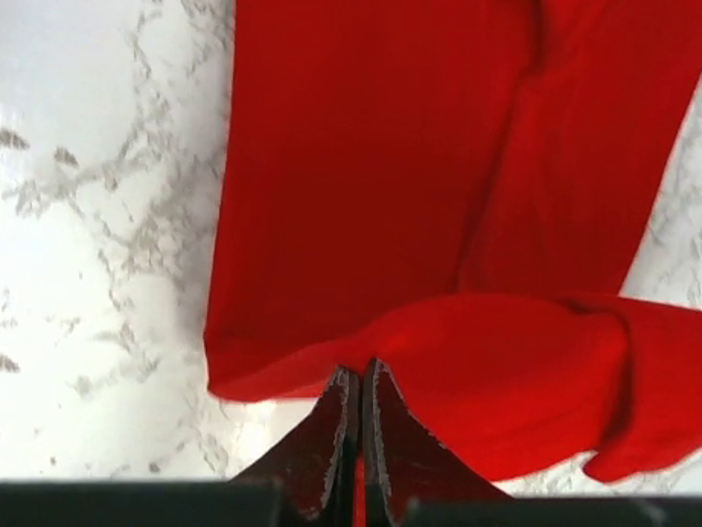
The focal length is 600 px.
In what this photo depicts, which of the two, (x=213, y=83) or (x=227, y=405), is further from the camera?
(x=227, y=405)

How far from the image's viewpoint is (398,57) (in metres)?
0.26

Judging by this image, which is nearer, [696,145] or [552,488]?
[696,145]

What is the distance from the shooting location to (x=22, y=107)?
0.23 m

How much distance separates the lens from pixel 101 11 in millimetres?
227

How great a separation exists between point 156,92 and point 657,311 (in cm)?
20.8

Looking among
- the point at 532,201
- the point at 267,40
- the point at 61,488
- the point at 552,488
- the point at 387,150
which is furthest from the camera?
the point at 552,488

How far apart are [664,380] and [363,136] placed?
0.16 meters

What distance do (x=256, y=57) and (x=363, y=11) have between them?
0.161 ft

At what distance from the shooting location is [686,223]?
35.7cm

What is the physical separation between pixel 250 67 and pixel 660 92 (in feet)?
0.71

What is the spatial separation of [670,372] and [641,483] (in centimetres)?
25.3

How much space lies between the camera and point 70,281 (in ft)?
0.81

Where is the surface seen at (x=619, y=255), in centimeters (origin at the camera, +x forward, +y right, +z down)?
(33.5, 15.3, -0.5)

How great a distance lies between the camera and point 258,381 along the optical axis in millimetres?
253

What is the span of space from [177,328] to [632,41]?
26.2cm

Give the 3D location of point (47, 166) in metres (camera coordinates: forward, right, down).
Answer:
(0.235, -0.117, -0.037)

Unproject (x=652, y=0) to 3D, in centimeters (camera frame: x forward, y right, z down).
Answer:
(29.8, 15.0, -13.0)

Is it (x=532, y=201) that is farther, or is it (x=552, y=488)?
(x=552, y=488)

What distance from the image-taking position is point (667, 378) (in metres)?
0.20

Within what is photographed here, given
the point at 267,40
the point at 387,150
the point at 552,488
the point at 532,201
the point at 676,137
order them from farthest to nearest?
the point at 552,488 → the point at 676,137 → the point at 532,201 → the point at 387,150 → the point at 267,40

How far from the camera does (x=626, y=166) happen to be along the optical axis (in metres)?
0.32

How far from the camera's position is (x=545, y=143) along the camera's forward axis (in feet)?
0.98
